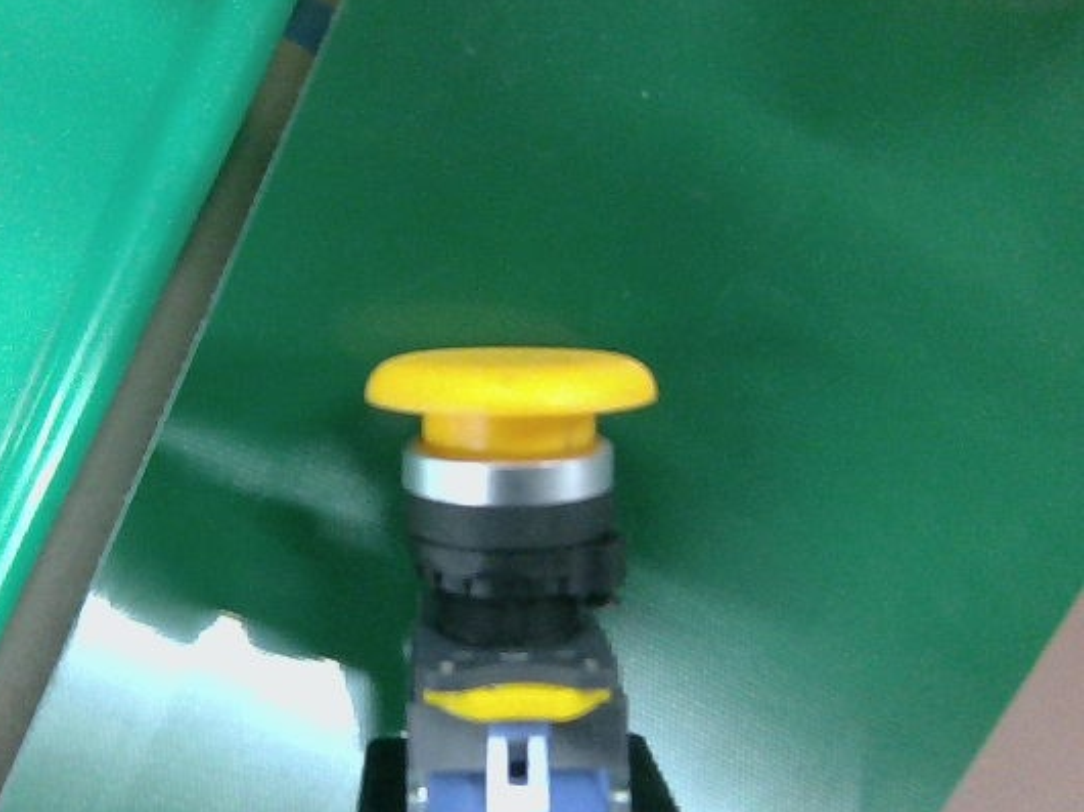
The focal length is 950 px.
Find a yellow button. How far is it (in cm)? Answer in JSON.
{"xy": [495, 403], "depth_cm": 11.8}
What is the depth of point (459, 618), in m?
0.12
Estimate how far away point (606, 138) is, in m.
0.14
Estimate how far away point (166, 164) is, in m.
0.18
